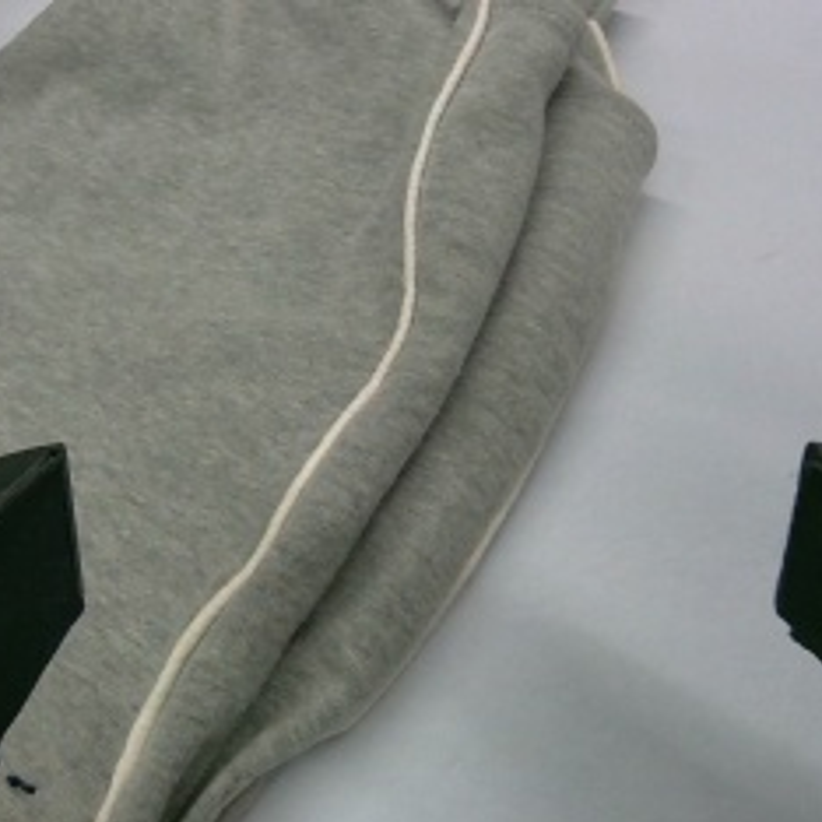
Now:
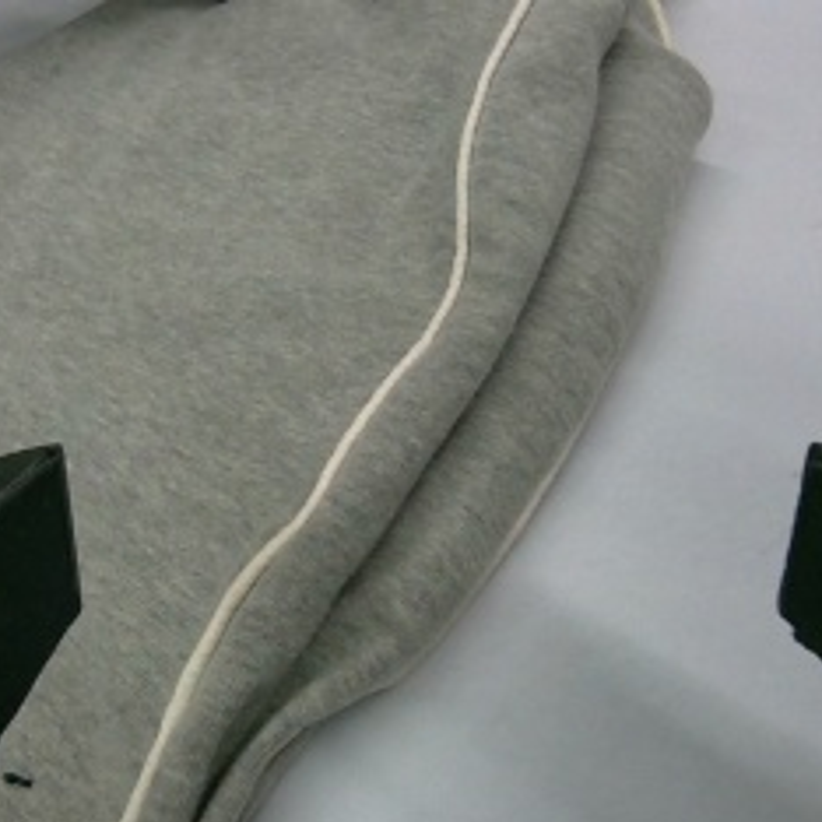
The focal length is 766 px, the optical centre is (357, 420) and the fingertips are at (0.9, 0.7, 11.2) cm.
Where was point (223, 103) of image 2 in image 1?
[178, 142]
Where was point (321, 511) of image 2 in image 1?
[269, 560]
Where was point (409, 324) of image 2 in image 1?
[358, 367]
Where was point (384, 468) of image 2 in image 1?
[332, 516]
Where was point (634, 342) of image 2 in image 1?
[585, 376]
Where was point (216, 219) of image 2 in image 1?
[171, 261]
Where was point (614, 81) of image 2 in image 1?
[560, 119]
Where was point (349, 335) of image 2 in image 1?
[300, 378]
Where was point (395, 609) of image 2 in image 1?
[345, 655]
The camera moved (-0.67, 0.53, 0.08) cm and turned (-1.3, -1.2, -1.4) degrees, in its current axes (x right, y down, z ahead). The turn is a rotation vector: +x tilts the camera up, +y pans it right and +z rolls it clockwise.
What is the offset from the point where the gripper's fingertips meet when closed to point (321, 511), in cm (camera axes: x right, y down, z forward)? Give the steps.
In image 1: (269, 560)
Lens distortion: small
Corrected for the turn = (269, 560) rotated by (1.3, 1.2, 1.4) degrees = (282, 540)
Parallax in x = 282 − 321 = -39 px
Pixels from centre = 282 − 357 = -75 px
Depth = (focal length × move right − pixels from centre × move ahead) ÷ parallax = (766 × (-0.67) − (-75) × 0.08) ÷ (-39) = (-513.22 − (-6)) ÷ (-39) = -507.22 ÷ (-39) = 13.0 cm
Right of the camera = (x − centre x) × depth ÷ focal length = (321 − 357) × 13.0 ÷ 766 = -0.6 cm
Down from the camera = (y − centre y) × depth ÷ focal length = (511 − 420) × 13.0 ÷ 766 = 1.5 cm
Offset = (right, down, depth) − fingertips = (-0.6, 1.5, 13.0) − (0.9, 0.7, 11.2) = (-1.5, 0.8, 1.8) cm
Between the fingers? maybe
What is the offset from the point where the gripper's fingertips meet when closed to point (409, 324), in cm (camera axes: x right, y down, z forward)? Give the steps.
In image 1: (358, 367)
Lens distortion: small
Corrected for the turn = (358, 367) rotated by (1.3, 1.2, 1.4) degrees = (376, 350)
Parallax in x = 376 − 409 = -33 px
Pixels from centre = 376 − 357 = 19 px
Depth = (focal length × move right − pixels from centre × move ahead) ÷ parallax = (766 × (-0.67) − 19 × 0.08) ÷ (-33) = (-513.22 − 1.52) ÷ (-33) = -514.74 ÷ (-33) = 15.6 cm
Right of the camera = (x − centre x) × depth ÷ focal length = (409 − 357) × 15.6 ÷ 766 = 1.1 cm
Down from the camera = (y − centre y) × depth ÷ focal length = (324 − 420) × 15.6 ÷ 766 = -2.0 cm
Offset = (right, down, depth) − fingertips = (1.1, -2.0, 15.6) − (0.9, 0.7, 11.2) = (0.2, -2.7, 4.4) cm
Between the fingers? no
